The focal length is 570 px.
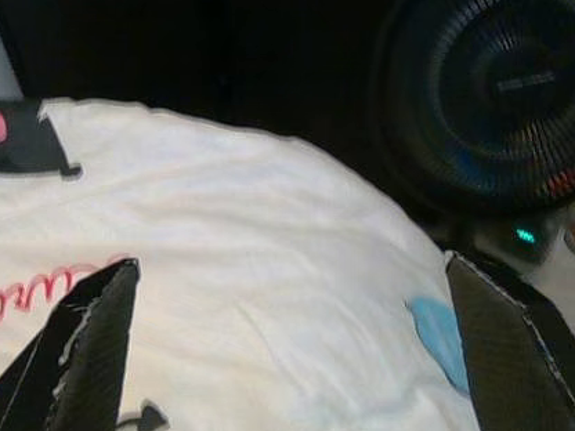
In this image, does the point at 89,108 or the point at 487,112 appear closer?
the point at 89,108

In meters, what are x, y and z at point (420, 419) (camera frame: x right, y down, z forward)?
(0.076, 0.116, 0.335)

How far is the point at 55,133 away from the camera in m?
0.447

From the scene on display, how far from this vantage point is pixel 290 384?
31.3cm

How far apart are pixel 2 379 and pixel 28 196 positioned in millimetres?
367

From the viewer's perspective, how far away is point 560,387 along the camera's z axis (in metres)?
0.077

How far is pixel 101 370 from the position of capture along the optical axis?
90mm

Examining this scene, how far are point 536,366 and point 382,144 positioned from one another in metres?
0.564

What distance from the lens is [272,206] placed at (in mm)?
405

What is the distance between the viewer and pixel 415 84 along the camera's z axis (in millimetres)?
607

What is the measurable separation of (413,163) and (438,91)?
83 millimetres

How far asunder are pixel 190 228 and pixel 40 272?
3.98 inches

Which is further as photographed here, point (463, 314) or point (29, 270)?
point (29, 270)

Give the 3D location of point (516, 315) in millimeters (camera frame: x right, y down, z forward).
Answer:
(35, 15, 89)

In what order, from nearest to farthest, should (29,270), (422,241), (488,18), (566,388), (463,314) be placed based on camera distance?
1. (566,388)
2. (463,314)
3. (29,270)
4. (422,241)
5. (488,18)

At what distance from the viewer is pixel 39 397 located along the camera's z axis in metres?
0.072

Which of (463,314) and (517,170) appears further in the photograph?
(517,170)

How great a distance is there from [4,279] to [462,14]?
497mm

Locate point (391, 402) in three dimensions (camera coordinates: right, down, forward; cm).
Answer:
(5.9, 10.6, 33.2)

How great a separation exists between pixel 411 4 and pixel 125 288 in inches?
21.13

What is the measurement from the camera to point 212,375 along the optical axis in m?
0.308

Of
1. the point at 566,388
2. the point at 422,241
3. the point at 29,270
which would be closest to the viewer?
the point at 566,388

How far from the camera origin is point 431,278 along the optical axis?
1.407 feet
